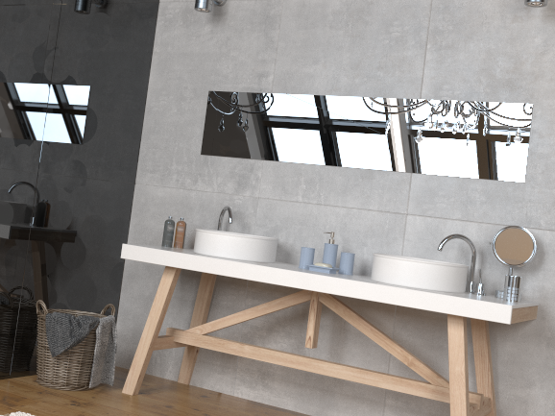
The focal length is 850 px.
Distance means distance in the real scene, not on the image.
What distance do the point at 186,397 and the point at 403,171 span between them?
5.40ft

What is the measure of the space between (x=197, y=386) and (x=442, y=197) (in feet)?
5.76

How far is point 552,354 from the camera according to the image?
3.99 m

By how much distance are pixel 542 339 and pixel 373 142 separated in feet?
4.17

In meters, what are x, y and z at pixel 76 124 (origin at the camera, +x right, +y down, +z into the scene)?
(-1.11, -0.46, 4.64)

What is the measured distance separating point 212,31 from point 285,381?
6.73 ft

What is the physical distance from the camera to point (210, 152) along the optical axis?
4.92 m

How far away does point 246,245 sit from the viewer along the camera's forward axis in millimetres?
4302

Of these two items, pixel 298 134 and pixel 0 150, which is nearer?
pixel 0 150

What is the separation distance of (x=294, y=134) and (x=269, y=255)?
0.72 meters

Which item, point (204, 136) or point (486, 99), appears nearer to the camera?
point (486, 99)

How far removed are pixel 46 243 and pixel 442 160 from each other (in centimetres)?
212

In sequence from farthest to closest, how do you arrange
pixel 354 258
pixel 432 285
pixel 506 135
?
1. pixel 354 258
2. pixel 506 135
3. pixel 432 285

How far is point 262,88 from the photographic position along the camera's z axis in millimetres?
4792

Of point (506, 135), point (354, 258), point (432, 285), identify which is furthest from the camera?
point (354, 258)

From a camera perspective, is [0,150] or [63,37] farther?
[63,37]

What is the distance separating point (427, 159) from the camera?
14.2 feet

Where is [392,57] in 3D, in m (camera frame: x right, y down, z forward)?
(0.60, -0.79, 4.45)

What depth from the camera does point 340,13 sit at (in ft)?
15.1

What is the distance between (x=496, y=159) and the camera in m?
4.16

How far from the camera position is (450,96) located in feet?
14.1

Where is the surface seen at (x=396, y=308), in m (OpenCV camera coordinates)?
(0.60, 0.51, 4.35)

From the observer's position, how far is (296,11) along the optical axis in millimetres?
4731
